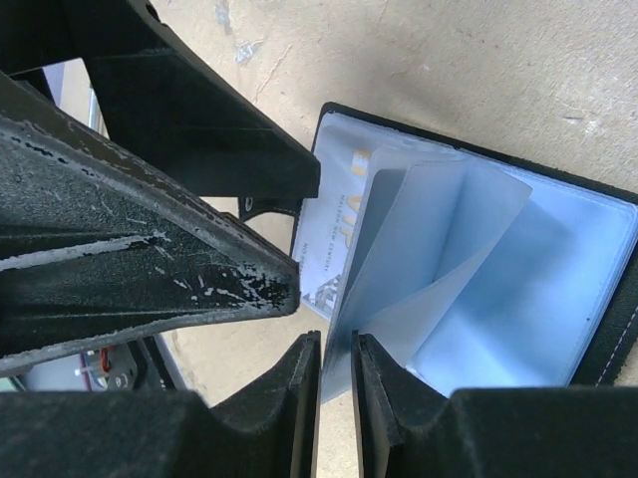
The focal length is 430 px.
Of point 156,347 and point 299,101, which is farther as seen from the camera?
point 156,347

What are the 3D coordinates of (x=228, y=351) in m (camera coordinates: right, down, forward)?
(-0.063, 0.079, 0.308)

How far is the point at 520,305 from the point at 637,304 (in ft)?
0.112

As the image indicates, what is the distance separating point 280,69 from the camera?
0.243 m

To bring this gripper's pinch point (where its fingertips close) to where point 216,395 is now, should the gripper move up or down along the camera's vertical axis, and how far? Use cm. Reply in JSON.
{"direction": "down", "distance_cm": 8.0}

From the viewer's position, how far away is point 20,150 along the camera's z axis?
84mm

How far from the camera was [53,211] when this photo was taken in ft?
0.300

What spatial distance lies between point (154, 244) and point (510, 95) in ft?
0.429

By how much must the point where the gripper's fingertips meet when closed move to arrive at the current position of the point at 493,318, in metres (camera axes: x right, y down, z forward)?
(0.058, -0.009, 0.008)

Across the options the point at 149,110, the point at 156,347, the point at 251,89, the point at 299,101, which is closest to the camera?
the point at 149,110

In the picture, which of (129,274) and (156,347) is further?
(156,347)

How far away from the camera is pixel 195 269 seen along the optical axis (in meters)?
0.099

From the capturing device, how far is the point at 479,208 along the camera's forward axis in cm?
15.5

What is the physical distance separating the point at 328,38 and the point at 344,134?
0.182ft

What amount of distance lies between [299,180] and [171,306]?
0.076 m

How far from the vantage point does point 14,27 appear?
0.127 m

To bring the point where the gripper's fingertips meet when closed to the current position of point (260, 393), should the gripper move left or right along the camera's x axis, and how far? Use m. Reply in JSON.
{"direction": "left", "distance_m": 0.017}

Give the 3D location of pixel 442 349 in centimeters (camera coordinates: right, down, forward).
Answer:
(5.0, 4.4, 17.1)

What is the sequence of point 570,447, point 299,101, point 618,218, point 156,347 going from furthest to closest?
point 156,347 → point 299,101 → point 618,218 → point 570,447

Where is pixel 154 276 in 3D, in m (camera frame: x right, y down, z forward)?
(-0.037, 0.008, 0.100)

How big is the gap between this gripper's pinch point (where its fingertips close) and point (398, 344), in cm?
2.9

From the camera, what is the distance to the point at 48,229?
0.306 ft

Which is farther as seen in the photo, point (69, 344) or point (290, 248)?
point (290, 248)

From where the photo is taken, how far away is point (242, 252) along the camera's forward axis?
97 millimetres

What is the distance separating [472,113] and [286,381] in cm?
12.5

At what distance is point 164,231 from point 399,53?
0.455ft

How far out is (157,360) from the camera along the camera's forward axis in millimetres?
391
